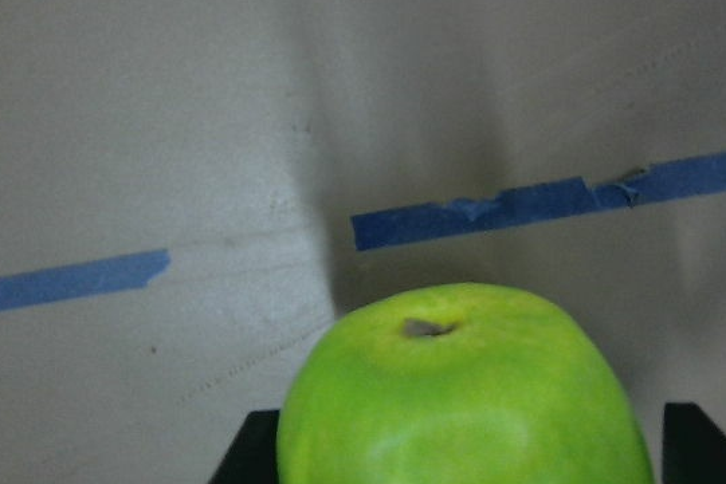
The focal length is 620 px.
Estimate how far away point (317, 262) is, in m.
0.164
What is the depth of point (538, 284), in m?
0.162
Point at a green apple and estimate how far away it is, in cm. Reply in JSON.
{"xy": [460, 400], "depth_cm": 12.8}
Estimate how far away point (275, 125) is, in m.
0.153
